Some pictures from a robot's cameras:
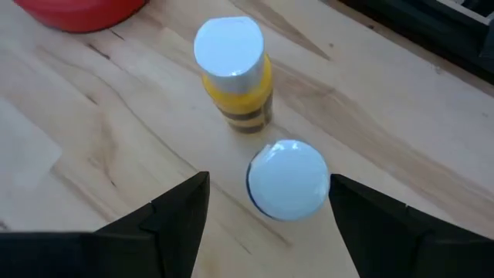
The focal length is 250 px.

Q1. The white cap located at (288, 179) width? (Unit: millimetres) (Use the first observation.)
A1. 28

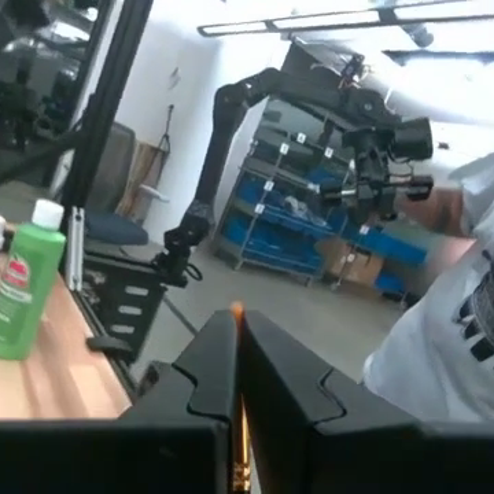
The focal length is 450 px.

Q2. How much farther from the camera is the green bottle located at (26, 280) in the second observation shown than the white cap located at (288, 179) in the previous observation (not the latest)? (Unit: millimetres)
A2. 354

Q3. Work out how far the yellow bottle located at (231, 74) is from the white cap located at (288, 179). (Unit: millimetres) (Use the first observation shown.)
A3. 43

